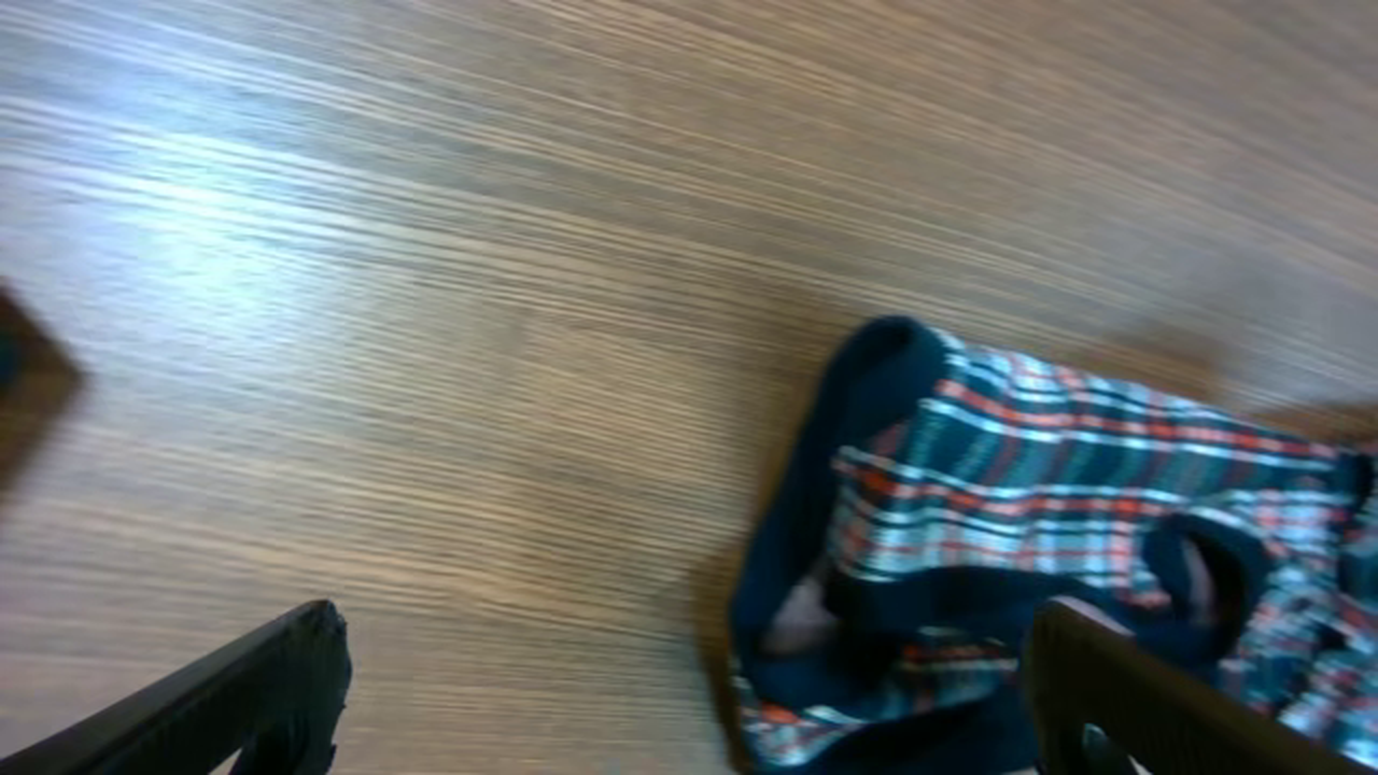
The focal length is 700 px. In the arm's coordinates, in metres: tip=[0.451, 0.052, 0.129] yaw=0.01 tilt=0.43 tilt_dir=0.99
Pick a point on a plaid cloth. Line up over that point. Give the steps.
Plaid cloth: at (1045, 461)
Where the gripper would land: (580, 448)
Offset right in the picture ~ 0.164 m
Offset up in the picture ~ -0.007 m
Picture right, in the arm's axes = (cos(yaw), sin(yaw)) = (cos(0.01), sin(0.01)) = (1.000, 0.010)
Picture up, in the arm's axes = (-sin(yaw), cos(yaw)) = (-0.010, 1.000)
Move = offset right * picture right + offset up * picture up = 0.164 * (1.000, 0.010) + (-0.007) * (-0.010, 1.000) = (0.164, -0.005) m
Goal = tip + move = (0.451, 0.052) + (0.164, -0.005) = (0.615, 0.047) m
Length of the move = sqrt(0.164**2 + (-0.005)**2) = 0.164 m
Lined up before moving (within 0.02 m)? 0.164 >= 0.02, so no
